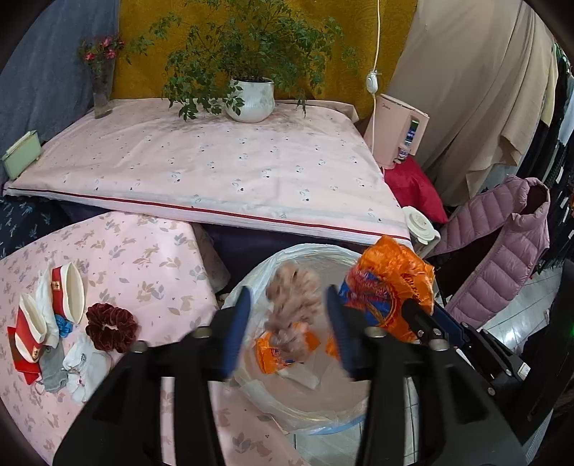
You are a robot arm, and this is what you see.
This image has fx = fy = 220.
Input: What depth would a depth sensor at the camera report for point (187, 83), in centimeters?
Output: Approx. 41.6 centimeters
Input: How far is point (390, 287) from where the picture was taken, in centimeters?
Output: Approx. 16.5 centimeters
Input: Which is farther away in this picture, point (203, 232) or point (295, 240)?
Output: Point (203, 232)
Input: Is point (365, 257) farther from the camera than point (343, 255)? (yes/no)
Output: No
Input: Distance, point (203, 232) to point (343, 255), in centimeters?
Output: Approx. 33.7 centimeters
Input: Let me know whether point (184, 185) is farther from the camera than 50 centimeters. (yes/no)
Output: No
